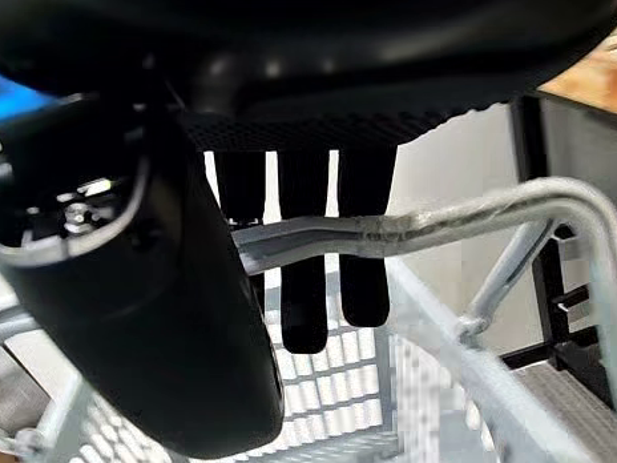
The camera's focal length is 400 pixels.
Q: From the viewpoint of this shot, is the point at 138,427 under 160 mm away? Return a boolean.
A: true
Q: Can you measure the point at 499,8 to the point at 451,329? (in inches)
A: About 7.8 in, straight-line.
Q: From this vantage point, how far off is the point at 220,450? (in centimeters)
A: About 7.4 cm from the camera.
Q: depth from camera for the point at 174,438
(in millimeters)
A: Maybe 68 mm.
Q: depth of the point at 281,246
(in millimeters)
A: 91 mm, roughly.
